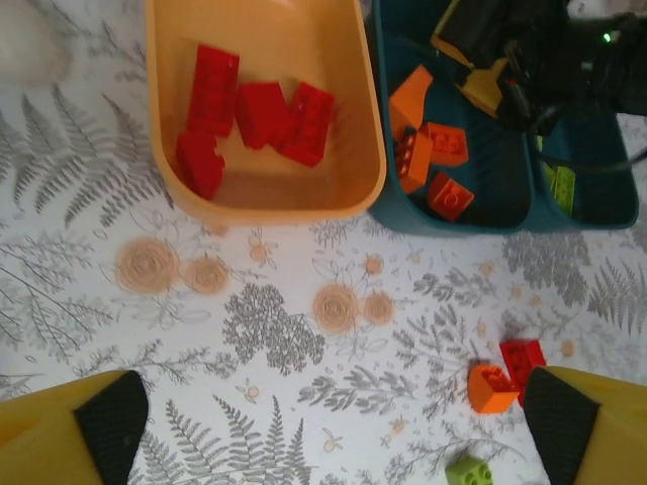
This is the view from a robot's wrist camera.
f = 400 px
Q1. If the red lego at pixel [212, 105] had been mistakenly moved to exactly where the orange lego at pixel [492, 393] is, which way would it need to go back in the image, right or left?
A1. left

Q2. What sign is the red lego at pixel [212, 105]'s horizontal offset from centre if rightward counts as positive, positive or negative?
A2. negative

